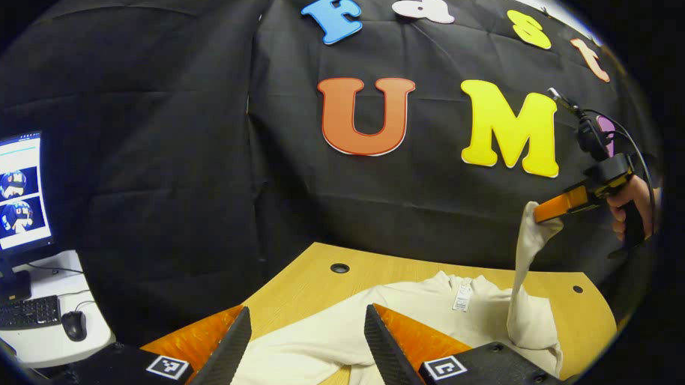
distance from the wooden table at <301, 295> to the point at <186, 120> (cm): 65.6
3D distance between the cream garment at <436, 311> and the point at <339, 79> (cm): 78.0
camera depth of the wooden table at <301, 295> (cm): 45.2
